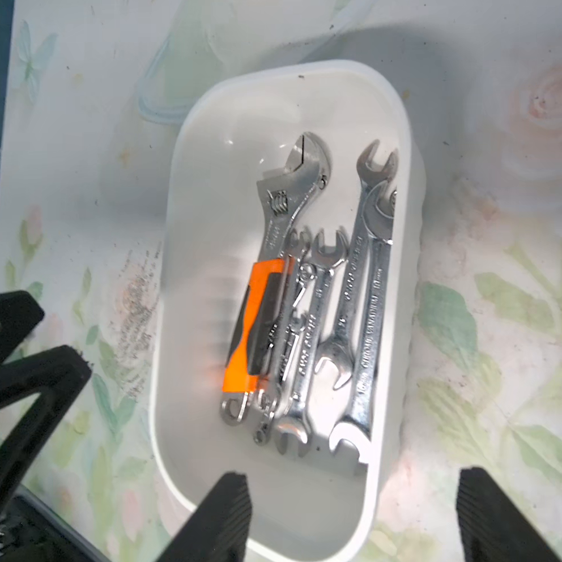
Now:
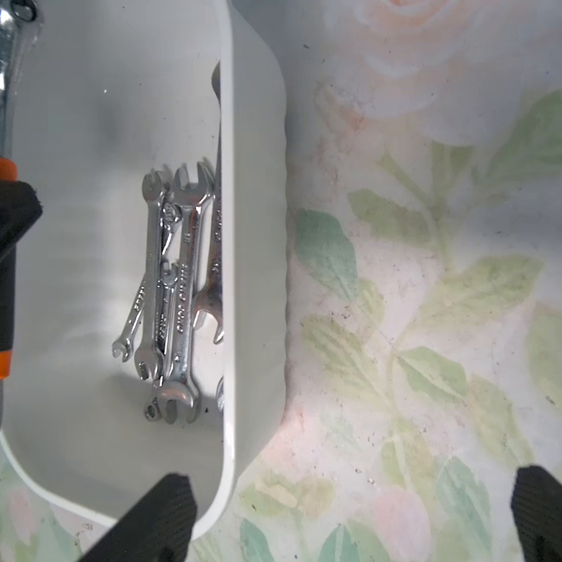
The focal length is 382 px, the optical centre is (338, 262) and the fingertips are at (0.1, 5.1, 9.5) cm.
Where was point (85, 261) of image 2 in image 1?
[223, 301]
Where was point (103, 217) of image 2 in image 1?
[243, 265]
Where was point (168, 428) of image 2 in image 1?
[282, 459]
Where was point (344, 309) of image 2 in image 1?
[461, 378]
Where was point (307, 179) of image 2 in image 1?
[435, 257]
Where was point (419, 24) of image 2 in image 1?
[557, 136]
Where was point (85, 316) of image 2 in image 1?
[217, 348]
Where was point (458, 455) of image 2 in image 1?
out of view
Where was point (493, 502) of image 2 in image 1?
out of view
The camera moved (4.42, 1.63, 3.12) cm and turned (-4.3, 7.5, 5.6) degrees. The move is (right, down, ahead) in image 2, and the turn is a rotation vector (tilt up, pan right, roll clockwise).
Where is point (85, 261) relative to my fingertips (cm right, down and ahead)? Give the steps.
In image 1: (223, 301)
Lens distortion: small
With the camera's turn undone = (223, 301) rotated by (4.3, -7.5, -5.6) degrees = (170, 287)
Parallax in x = 170 - 85 = 85 px
Pixels from centre = 170 - 338 = -168 px
Depth = (focal length * move right - pixels from centre * move ahead) / parallax = (382 * 4.42 - (-168) * 3.12) / 85 = (1688.44 - (-524.16)) / 85 = 2212.6 / 85 = 26.0 cm
Right of the camera = (x - centre x) * depth / focal length = (85 - 338) * 26.0 / 382 = -17.2 cm
Down from the camera = (y - centre y) * depth / focal length = (261 - 262) * 26.0 / 382 = -0.1 cm
From the fingertips = (right, down, depth) - fingertips = (-17.2, -0.1, 26.0) - (0.1, 5.1, 9.5) = (-17.3, -5.2, 16.5) cm
Between the fingers? no
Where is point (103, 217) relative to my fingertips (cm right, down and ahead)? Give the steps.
In image 1: (243, 265)
Lens distortion: small
With the camera's turn undone = (243, 265) rotated by (4.3, -7.5, -5.6) degrees = (187, 248)
Parallax in x = 187 - 103 = 84 px
Pixels from centre = 187 - 338 = -151 px
Depth = (focal length * move right - pixels from centre * move ahead) / parallax = (382 * 4.42 - (-151) * 3.12) / 84 = (1688.44 - (-471.12)) / 84 = 2159.56 / 84 = 25.7 cm
Right of the camera: about -15.8 cm
Down from the camera: about -2.8 cm
From the fingertips = (right, down, depth) - fingertips = (-15.8, -2.8, 25.7) - (0.1, 5.1, 9.5) = (-15.9, -7.9, 16.2) cm
Between the fingers? no
